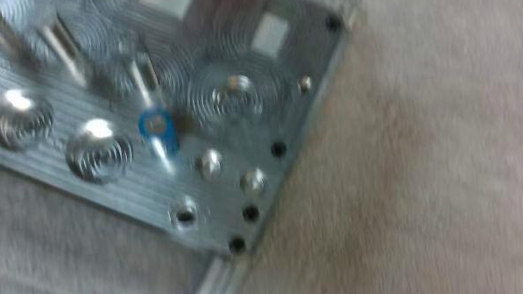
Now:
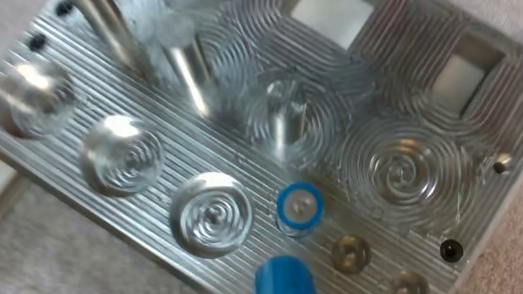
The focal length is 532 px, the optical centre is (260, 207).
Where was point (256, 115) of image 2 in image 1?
[119, 73]
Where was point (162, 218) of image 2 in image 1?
[60, 161]
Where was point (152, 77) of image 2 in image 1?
[34, 57]
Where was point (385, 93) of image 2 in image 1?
[215, 45]
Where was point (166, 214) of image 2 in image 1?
[63, 157]
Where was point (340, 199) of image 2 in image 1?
[194, 126]
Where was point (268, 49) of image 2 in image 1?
[122, 24]
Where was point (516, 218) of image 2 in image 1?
[337, 128]
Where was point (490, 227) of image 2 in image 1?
[303, 129]
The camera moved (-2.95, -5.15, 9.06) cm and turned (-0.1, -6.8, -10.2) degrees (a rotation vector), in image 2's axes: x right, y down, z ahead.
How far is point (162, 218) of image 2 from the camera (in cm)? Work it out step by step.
Same point in image 1: (60, 161)
Lens distortion: small
With the camera's turn undone = (60, 161) rotated by (0.1, 6.8, 10.2) degrees = (140, 134)
Shift in y = 134 − 218 = -84 px
Pixels from centre = 134 − 207 = -73 px
Depth = (focal length × move down − pixels from centre × move ahead) ÷ shift = (532 × (-5.15) − (-73) × 9.06) ÷ (-84) = (-2739.8 − (-661.38)) ÷ (-84) = -2078.42 ÷ (-84) = 24.7 cm
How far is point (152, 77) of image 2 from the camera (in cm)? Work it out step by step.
Same point in image 1: (34, 57)
Lens distortion: small
With the camera's turn undone = (34, 57) rotated by (0.1, 6.8, 10.2) degrees = (133, 31)
Shift in y = 31 − 77 = -46 px
Pixels from centre = 31 − 207 = -176 px
Depth = (focal length × move down − pixels from centre × move ahead) ÷ shift = (532 × (-5.15) − (-176) × 9.06) ÷ (-46) = (-2739.8 − (-1594.56)) ÷ (-46) = -1145.24 ÷ (-46) = 24.9 cm
